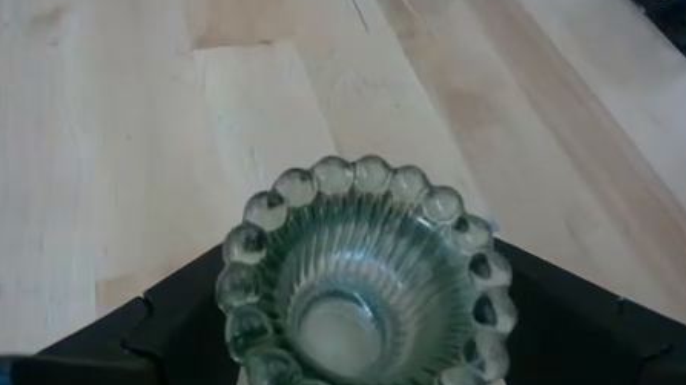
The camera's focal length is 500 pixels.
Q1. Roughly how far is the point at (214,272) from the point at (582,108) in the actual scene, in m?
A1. 0.187 meters

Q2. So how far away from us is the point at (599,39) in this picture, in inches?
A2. 9.5 inches

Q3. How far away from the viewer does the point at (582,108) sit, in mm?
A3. 215 millimeters

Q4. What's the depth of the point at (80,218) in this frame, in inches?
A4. 6.1 inches

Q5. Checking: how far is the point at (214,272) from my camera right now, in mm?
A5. 84 millimeters

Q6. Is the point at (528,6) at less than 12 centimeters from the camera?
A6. nope

